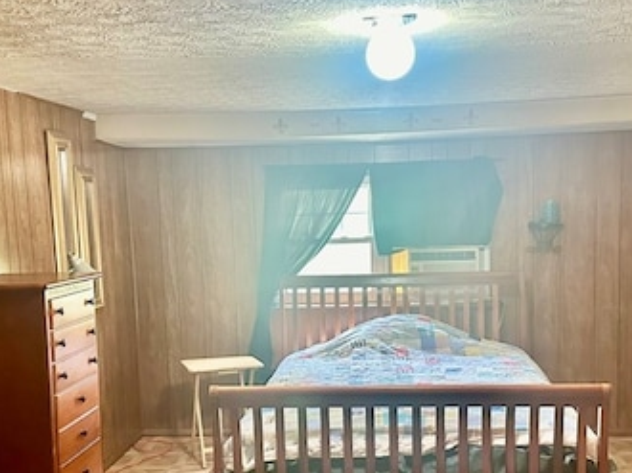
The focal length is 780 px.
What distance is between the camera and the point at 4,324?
298cm

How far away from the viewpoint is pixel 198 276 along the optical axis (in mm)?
5463

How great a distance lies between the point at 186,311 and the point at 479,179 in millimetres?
2225

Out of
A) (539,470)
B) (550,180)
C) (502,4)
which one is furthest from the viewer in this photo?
(550,180)

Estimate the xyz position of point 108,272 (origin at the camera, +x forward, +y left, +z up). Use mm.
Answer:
(5027, 1341, -241)

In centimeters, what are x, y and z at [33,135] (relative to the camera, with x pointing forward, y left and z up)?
(401, 143, 51)

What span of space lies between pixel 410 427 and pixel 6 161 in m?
2.23

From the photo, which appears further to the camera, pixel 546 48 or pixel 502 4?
pixel 546 48

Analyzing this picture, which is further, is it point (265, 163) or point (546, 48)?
point (265, 163)

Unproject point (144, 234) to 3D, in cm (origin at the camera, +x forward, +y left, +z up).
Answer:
(546, 120, 1)

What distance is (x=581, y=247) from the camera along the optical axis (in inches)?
204

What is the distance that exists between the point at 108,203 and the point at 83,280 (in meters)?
1.84

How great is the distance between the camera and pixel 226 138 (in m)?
5.03

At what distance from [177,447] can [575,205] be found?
3156 mm

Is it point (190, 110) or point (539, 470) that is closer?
point (539, 470)

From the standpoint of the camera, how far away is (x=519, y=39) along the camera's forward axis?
2.94 meters

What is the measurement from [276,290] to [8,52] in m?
2.81

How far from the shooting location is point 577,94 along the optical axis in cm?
449

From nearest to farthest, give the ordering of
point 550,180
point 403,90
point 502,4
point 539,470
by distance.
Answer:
point 502,4 < point 539,470 < point 403,90 < point 550,180

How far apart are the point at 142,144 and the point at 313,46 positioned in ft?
7.99

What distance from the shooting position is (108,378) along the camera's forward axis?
485 centimetres

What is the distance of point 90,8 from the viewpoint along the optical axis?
2.35 meters

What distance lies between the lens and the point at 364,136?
200 inches
